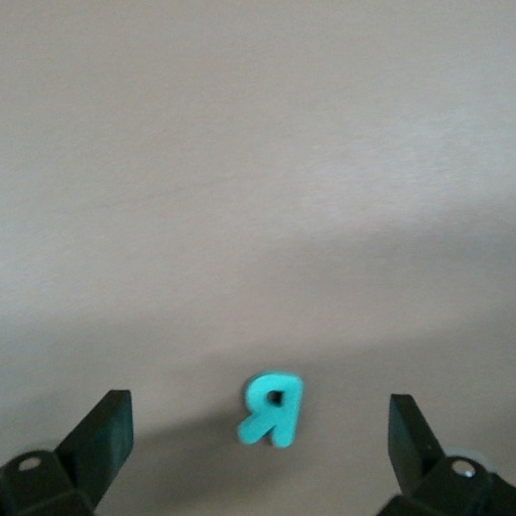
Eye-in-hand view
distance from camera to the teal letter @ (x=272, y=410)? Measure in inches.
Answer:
Approx. 8.1 in
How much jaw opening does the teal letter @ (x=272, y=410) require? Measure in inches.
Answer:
Approx. 1.0 in
